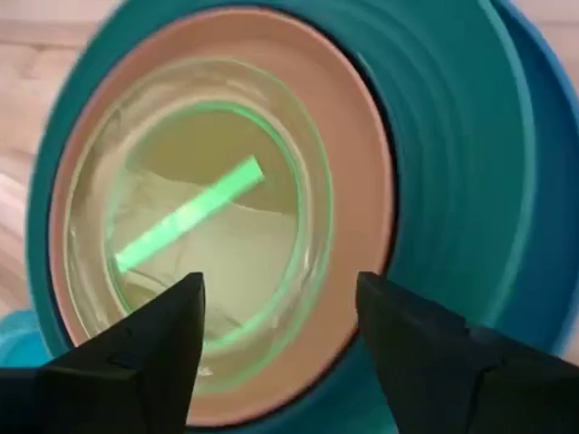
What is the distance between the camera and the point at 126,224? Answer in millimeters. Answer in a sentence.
In camera coordinates, the point at 126,224 has a depth of 220 millimeters.
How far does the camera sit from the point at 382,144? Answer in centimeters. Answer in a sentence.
The point at 382,144 is at a depth of 16.1 centimeters.
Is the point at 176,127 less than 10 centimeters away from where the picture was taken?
Nope.
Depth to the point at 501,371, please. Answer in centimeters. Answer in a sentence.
Measured from the camera, the point at 501,371 is 6.1 centimeters away.
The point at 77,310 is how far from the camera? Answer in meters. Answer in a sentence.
The distance between the lens and the point at 77,310 is 0.210 meters.
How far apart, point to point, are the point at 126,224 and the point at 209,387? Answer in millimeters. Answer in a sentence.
The real-world distance between the point at 126,224 and the point at 209,387 is approximately 106 millimeters.
